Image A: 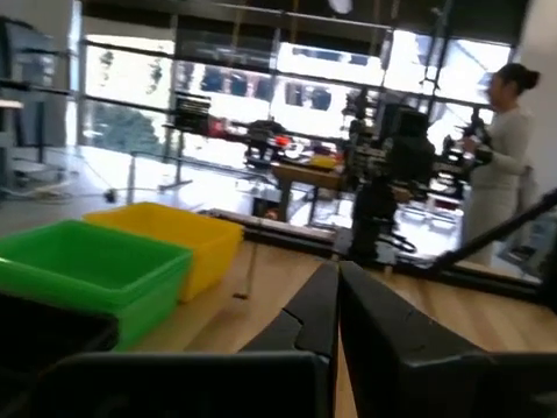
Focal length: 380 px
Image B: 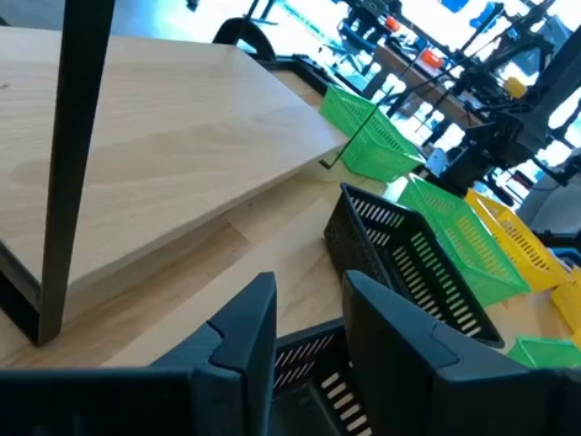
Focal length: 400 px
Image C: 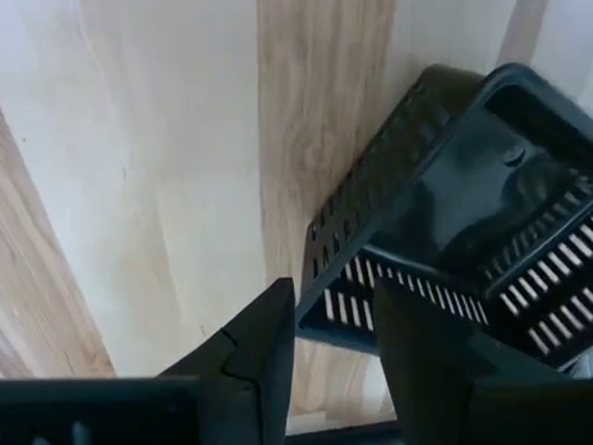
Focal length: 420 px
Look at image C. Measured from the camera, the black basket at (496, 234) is 0.22 meters away.
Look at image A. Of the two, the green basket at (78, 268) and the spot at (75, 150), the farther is the spot at (75, 150).
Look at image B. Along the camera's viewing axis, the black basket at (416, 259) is 0.41 meters out.
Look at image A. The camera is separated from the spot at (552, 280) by 0.68 meters.
